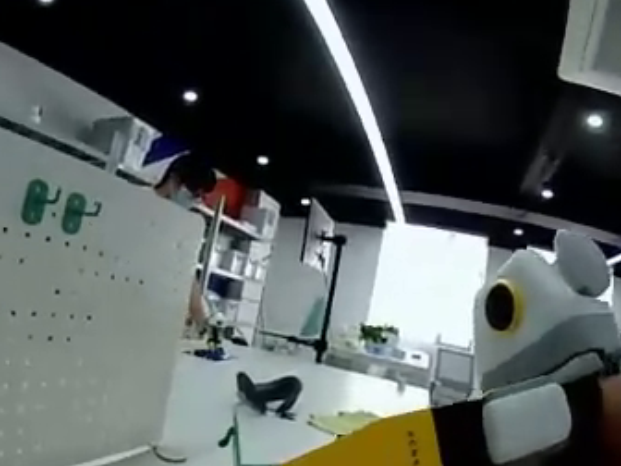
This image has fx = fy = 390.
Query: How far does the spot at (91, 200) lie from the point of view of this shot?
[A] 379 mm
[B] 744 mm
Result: A
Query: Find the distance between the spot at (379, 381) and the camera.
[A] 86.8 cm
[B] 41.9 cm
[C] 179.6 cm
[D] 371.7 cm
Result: C
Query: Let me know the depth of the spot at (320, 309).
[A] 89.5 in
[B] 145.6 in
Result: A
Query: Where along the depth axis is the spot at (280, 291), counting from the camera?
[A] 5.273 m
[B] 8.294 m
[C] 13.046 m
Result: A
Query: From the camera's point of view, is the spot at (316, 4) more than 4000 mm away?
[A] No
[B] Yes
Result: A
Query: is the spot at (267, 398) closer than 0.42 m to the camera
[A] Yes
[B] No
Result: B
